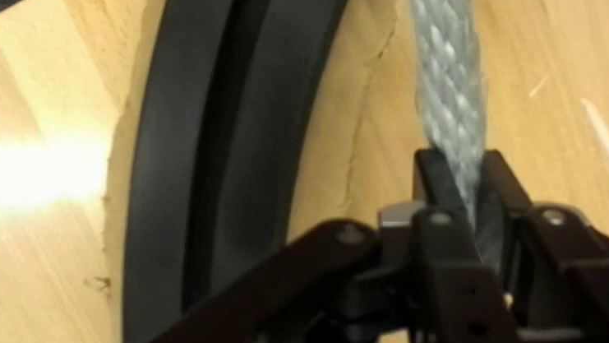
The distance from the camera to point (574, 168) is 28.1 centimeters.
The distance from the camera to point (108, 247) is 26.6 centimeters.
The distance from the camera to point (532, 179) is 28.6 centimeters.
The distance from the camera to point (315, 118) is 24.0 centimeters.
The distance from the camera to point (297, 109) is 22.8 centimeters.
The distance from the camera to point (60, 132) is 33.4 centimeters.
